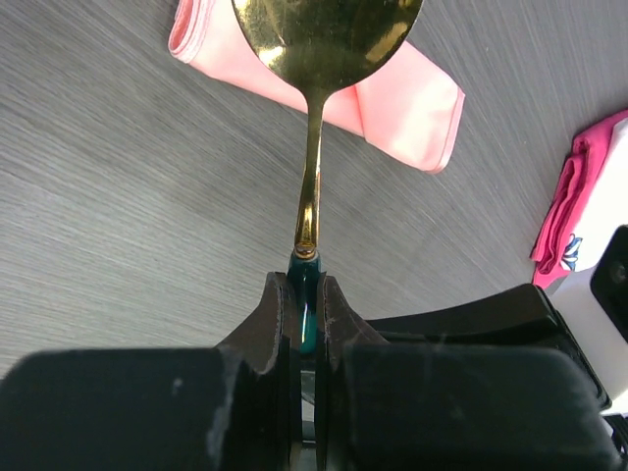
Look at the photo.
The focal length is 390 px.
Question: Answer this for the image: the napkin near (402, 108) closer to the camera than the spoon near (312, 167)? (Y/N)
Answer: N

